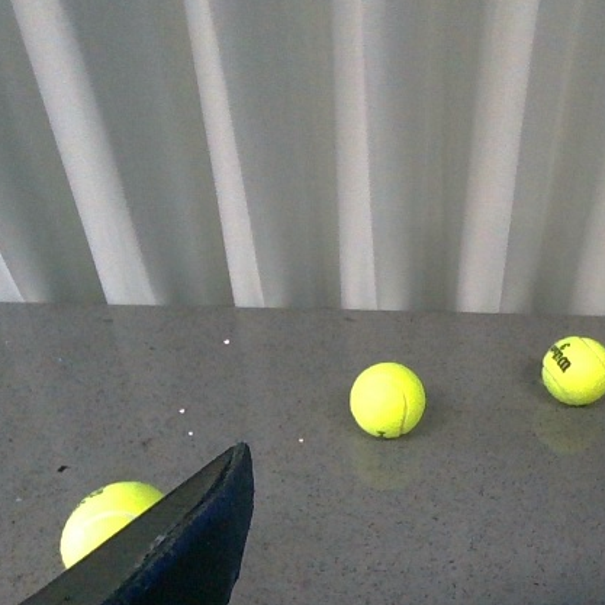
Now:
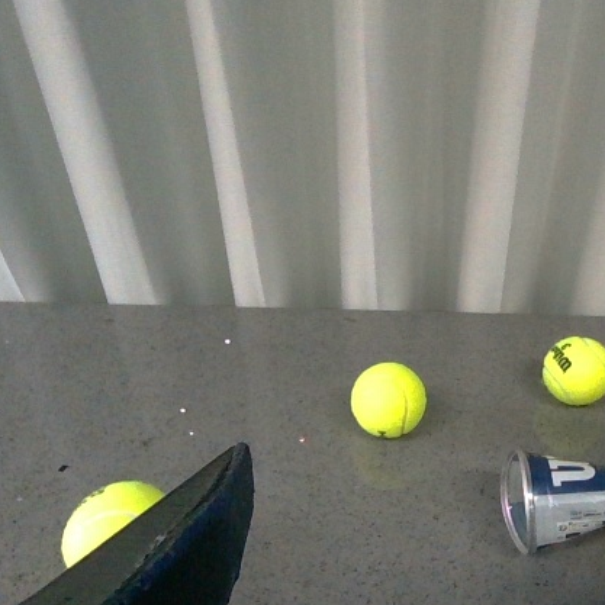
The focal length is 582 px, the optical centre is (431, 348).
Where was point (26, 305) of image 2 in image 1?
[26, 305]
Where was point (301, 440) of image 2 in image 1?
[300, 440]
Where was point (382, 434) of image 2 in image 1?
[381, 434]
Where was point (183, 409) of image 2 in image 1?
[182, 410]
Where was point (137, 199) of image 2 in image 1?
[136, 199]
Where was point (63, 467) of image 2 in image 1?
[62, 468]
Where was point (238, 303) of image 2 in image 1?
[237, 304]
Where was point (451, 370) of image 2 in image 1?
[451, 370]
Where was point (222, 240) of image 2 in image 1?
[221, 240]
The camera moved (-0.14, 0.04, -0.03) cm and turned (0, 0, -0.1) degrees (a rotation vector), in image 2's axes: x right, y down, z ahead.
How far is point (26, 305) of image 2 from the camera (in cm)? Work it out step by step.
Match in image 1: (26, 305)
Lens distortion: small
With the camera's turn undone = (26, 305) rotated by (0, 0, 0.1) degrees = (26, 304)
Shift in y = 304 − 305 = -1 px, too small to triangulate
Depth by eye ≈ 69.7 cm
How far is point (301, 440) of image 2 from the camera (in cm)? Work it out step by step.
Match in image 1: (300, 440)
Lens distortion: small
With the camera's turn undone = (300, 440) rotated by (0, 0, 0.1) degrees = (300, 440)
Shift in x = 300 − 301 = -1 px, too small to triangulate
Depth by eye ≈ 51.8 cm
